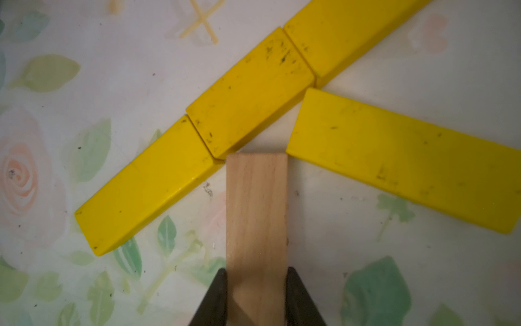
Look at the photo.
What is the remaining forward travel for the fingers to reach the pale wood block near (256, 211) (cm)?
0.6 cm
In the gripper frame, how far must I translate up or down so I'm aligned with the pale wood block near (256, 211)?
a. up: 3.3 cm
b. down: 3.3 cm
a. up: 3.3 cm
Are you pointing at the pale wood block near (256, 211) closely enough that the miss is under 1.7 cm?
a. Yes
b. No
b. No
